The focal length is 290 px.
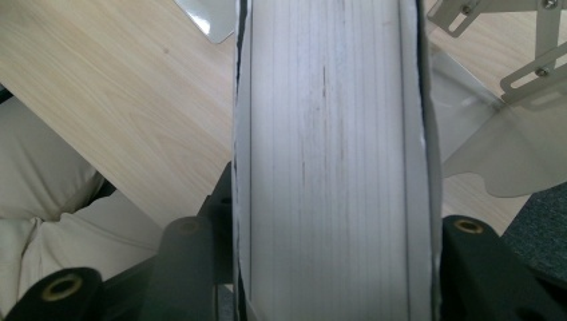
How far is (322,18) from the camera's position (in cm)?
7.0

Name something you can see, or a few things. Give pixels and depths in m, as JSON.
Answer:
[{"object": "trouser leg", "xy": [40, 194], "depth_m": 0.436}]

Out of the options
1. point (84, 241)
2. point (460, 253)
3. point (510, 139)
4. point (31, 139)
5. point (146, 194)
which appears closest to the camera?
point (460, 253)

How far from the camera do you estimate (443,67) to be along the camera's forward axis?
0.30m

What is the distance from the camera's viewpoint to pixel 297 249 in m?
0.07

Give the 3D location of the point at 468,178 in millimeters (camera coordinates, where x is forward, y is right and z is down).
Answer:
(285, 183, 18)

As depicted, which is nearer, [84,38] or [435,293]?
[435,293]

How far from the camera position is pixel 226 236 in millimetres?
81

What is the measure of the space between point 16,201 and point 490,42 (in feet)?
2.11

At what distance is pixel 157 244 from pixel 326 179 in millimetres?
398

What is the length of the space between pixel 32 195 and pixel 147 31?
12.29 inches

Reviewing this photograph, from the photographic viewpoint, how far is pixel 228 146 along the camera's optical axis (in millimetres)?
310

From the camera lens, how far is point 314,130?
6.8cm

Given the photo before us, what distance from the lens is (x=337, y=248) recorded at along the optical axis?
66 mm

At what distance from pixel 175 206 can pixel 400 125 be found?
283mm

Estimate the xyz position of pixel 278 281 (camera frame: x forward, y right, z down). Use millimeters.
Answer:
(67, -1, 28)

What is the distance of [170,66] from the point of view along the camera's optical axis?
327mm

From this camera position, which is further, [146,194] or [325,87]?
[146,194]
